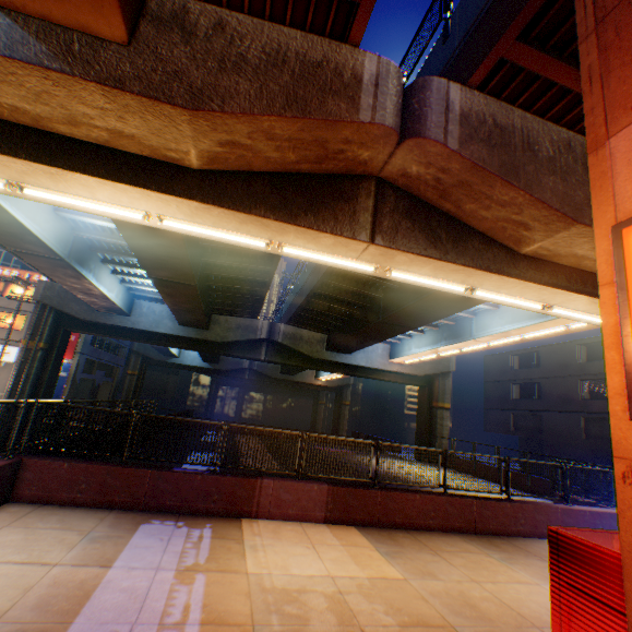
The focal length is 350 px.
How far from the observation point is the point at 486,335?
705 inches

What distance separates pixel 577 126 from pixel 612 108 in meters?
4.88

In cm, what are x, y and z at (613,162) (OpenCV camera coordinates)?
(289, -149, 339)

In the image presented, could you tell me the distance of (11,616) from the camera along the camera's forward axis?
4201 millimetres

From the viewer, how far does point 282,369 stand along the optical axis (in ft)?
166

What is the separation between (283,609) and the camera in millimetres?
5089

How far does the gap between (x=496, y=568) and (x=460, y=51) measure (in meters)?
11.1

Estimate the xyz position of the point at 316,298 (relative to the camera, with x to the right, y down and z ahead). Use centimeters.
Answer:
(1, -105, 2092)

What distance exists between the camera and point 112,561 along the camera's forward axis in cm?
582

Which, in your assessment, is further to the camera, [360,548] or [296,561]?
[360,548]

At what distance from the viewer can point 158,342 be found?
26.3 metres

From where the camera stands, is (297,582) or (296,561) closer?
(297,582)

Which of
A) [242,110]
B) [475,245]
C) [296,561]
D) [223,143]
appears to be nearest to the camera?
[242,110]

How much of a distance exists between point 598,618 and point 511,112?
765cm

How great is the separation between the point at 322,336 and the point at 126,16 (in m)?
23.9

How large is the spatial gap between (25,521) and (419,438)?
28.2 m

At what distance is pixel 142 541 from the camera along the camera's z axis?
6708 millimetres

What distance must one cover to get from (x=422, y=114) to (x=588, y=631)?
23.6ft

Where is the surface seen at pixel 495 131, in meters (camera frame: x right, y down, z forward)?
(3.35, -3.46, 6.54)

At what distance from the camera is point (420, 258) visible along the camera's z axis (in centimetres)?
734

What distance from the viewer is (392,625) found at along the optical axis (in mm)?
5043

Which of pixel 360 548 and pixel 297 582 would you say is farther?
pixel 360 548

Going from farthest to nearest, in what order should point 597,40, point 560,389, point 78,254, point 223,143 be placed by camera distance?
point 560,389, point 78,254, point 223,143, point 597,40
